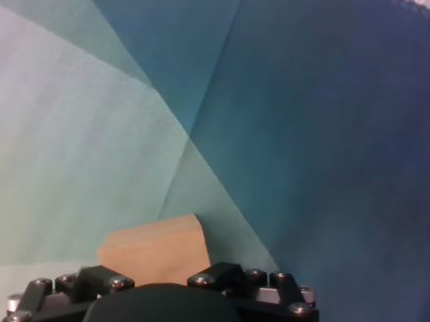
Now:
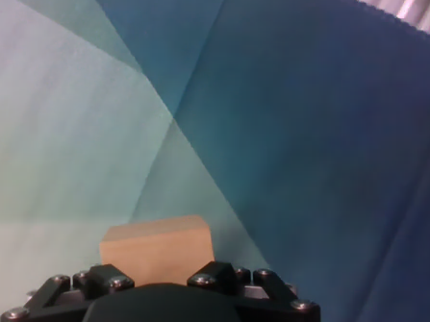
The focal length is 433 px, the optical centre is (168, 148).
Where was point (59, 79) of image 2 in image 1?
[56, 96]
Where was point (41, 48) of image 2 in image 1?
[36, 62]
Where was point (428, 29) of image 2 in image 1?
out of view
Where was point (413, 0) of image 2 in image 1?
out of view
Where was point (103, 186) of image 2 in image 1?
hidden
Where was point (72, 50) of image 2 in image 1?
[71, 63]
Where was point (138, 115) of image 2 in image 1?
[148, 135]
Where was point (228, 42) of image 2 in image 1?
[248, 48]
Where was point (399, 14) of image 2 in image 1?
out of view
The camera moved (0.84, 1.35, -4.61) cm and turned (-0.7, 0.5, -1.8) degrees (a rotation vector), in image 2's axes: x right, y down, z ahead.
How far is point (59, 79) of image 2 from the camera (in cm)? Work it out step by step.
In image 1: (56, 96)
Lens distortion: small
Corrected for the turn = (56, 96) rotated by (0.7, -0.5, 1.8) degrees = (54, 87)
Parallax in y = 87 − 79 = 8 px, too small to triangulate
Depth ≈ 36.1 cm
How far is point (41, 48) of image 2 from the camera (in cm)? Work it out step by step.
In image 1: (36, 62)
Lens distortion: small
Corrected for the turn = (36, 62) rotated by (0.7, -0.5, 1.8) degrees = (34, 52)
Parallax in x = 34 − 41 = -7 px, too small to triangulate
Depth ≈ 35.9 cm
